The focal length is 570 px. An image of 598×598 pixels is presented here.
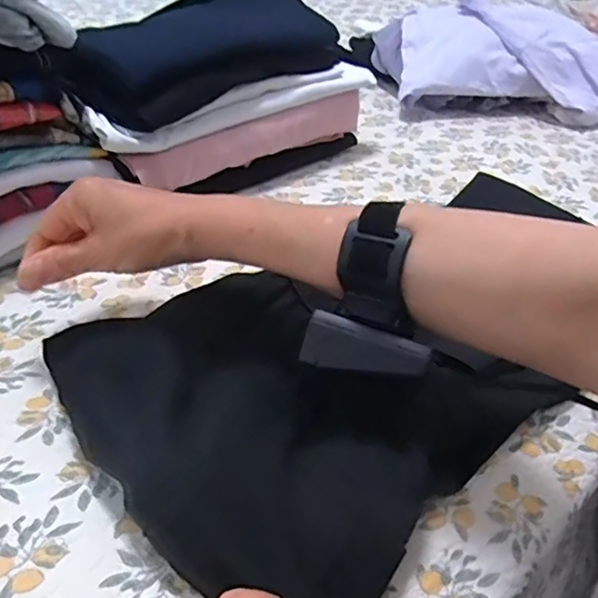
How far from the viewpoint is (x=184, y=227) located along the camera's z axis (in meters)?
0.33

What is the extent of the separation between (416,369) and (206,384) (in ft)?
0.41

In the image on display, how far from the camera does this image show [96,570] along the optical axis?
295 millimetres

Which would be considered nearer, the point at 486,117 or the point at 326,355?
the point at 326,355

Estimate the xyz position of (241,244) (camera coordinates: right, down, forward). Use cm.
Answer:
(-3.2, -3.1, 32.3)

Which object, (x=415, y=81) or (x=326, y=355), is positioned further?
(x=415, y=81)

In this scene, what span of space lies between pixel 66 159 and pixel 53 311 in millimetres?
137

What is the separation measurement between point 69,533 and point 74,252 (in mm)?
162

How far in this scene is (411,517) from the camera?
0.959 ft

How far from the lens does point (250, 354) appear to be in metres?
0.36

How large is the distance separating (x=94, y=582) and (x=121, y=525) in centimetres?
3.1

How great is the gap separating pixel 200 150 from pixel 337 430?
345mm

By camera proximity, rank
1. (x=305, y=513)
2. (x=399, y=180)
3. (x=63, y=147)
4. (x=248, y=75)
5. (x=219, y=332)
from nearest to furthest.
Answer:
(x=305, y=513), (x=219, y=332), (x=63, y=147), (x=248, y=75), (x=399, y=180)

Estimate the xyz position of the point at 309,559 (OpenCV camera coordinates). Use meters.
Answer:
(0.005, 0.124, 0.275)

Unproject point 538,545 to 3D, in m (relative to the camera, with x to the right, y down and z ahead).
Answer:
(0.139, 0.142, 0.327)

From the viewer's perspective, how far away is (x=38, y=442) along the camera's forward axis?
0.36 m

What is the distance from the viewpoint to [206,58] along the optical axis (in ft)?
1.86

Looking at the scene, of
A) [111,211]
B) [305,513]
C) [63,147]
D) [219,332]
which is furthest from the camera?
[63,147]

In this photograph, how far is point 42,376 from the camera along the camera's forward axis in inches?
15.84

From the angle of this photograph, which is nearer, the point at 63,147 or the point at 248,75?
the point at 63,147

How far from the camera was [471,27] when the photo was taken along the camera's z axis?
31.63 inches

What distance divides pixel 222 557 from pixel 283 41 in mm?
508

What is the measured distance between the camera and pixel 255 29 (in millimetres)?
597
